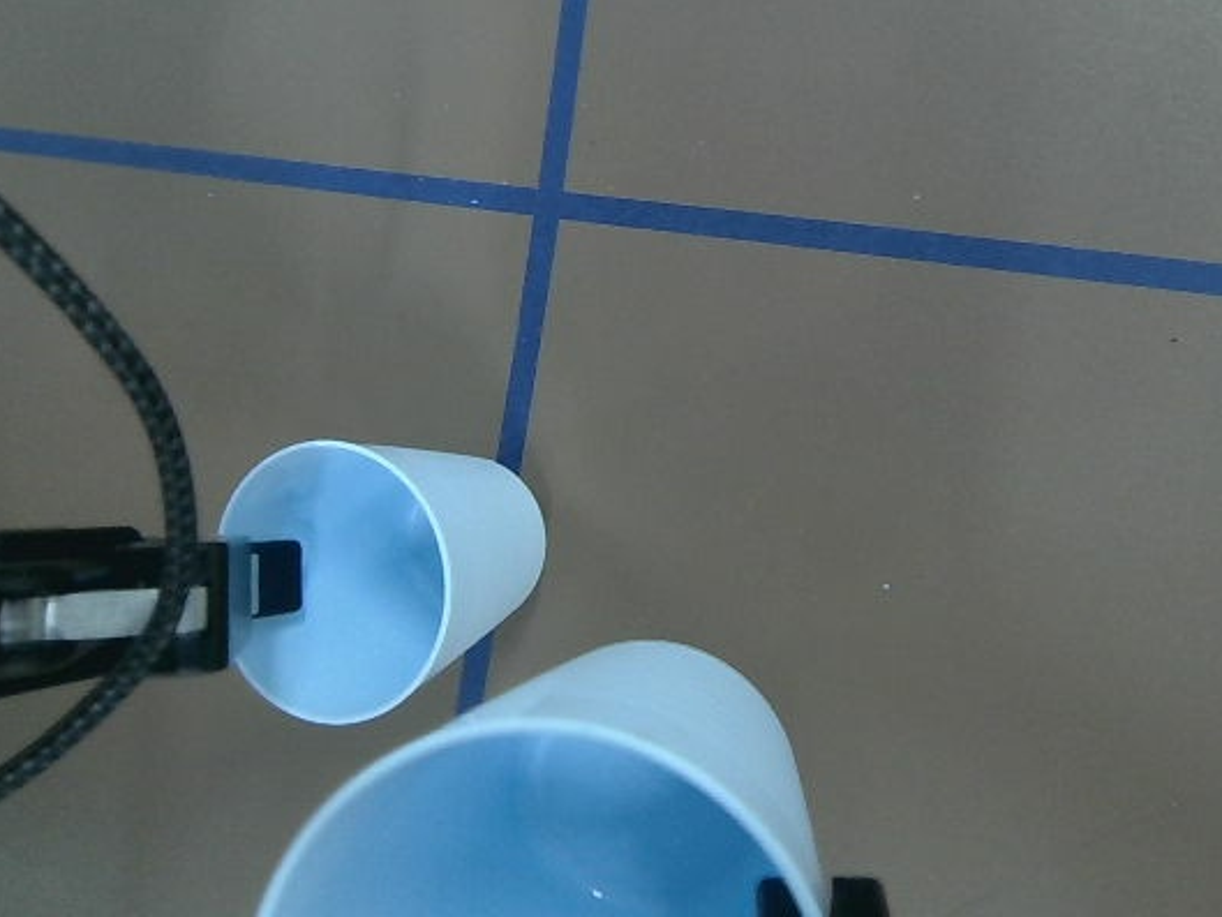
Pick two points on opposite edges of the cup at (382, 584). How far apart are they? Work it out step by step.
Actual span ≈ 7.3 cm
Opposite edges: (382, 446), (382, 712)
Span in pixels = 712 − 446 = 266 px
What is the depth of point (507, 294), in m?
0.39
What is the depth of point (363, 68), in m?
0.40
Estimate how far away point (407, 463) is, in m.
0.31
